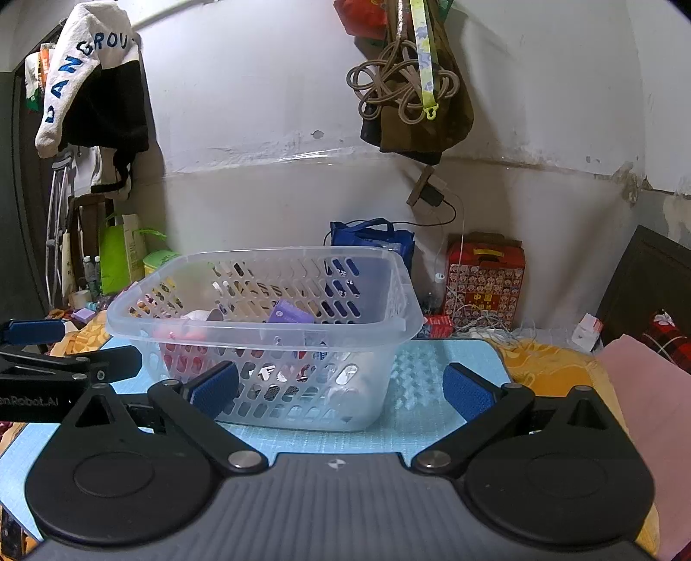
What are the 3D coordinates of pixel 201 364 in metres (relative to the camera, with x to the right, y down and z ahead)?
(-0.119, 0.065, 0.249)

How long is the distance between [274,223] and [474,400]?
1.036m

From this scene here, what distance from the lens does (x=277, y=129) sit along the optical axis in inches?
36.87

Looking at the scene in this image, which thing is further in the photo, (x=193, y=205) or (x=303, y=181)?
(x=193, y=205)

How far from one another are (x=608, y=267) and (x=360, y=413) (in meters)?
1.161

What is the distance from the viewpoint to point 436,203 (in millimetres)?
918

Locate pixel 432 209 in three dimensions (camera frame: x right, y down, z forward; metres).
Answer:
(0.278, -0.241, 0.944)

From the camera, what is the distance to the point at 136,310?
280mm

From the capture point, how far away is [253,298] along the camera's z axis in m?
0.404

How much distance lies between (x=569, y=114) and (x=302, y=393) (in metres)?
1.114

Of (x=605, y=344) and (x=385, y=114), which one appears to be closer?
(x=385, y=114)

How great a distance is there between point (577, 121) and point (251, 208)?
45.66 inches

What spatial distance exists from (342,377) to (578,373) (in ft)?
2.205

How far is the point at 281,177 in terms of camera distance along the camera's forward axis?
994 mm

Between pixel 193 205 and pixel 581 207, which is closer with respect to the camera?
pixel 581 207

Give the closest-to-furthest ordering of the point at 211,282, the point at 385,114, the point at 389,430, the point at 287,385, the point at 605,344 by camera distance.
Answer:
the point at 287,385, the point at 389,430, the point at 211,282, the point at 385,114, the point at 605,344

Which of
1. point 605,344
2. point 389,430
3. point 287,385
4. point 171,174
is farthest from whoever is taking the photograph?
point 171,174

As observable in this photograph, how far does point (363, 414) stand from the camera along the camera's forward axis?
0.900 ft

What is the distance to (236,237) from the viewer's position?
43.46 inches

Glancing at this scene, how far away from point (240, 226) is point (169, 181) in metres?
0.359

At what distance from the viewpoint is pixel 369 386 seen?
25.4 cm

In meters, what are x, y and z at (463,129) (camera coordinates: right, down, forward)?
(0.291, -0.380, 0.665)

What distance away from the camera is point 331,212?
3.330 feet
